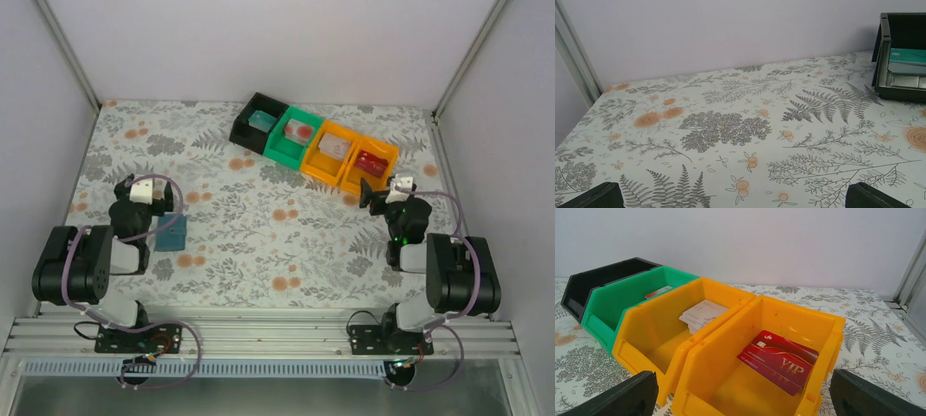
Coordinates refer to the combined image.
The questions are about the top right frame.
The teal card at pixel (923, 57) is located 43cm from the end effector's fingertips.
